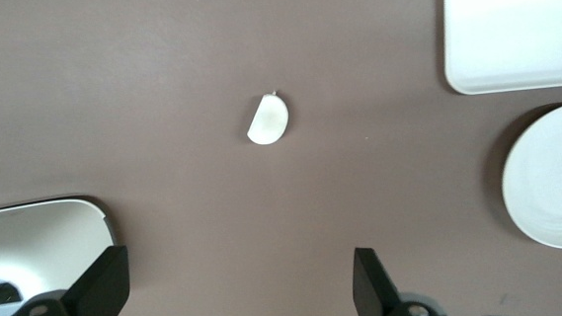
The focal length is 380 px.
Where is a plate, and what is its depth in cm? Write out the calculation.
Location: (541, 165)
Opposite edges: (540, 118), (540, 242)
Apparent size = 242 − 118 = 124 px
Actual size ≈ 16.8 cm
Distance from the camera = focal length × actual size ÷ apparent size = 380 × 16.8 ÷ 124 = 51.5 cm
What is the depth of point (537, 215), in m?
0.511
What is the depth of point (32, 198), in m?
0.539
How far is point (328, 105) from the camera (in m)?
0.502
